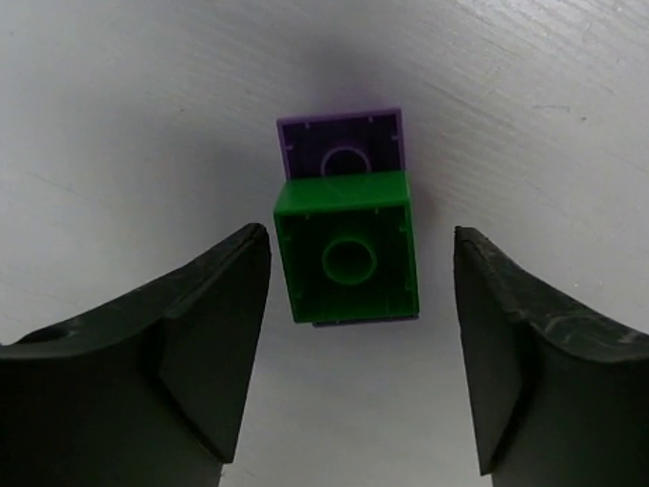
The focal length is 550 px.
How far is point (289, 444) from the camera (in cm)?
20.9
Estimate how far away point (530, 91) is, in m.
0.158
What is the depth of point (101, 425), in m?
0.063
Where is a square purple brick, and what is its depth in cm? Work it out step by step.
Location: (344, 141)
Endpoints: (282, 149), (401, 139)
Size in the image = sqrt((401 - 282)^2 + (149 - 139)^2) = 119 px
True size: about 3.0 cm
Distance = focal length * true size / size in the image = 550 * 3.0 / 119 = 13.9 cm
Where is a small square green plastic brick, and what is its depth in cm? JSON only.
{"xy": [348, 263], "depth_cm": 13.5}
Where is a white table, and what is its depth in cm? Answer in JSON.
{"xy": [614, 45], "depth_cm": 15.3}
